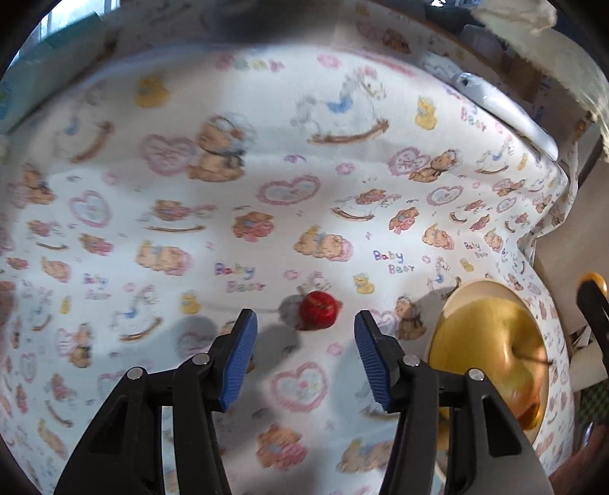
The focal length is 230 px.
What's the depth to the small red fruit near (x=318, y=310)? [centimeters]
Depth: 14.4 centimeters.
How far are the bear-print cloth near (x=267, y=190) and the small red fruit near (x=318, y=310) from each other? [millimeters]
About 79 millimeters.
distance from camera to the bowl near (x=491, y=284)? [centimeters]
About 16.8 centimeters from the camera.
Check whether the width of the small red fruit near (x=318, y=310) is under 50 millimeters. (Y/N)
Y
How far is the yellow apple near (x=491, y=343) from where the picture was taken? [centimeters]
8.4 centimeters or so.
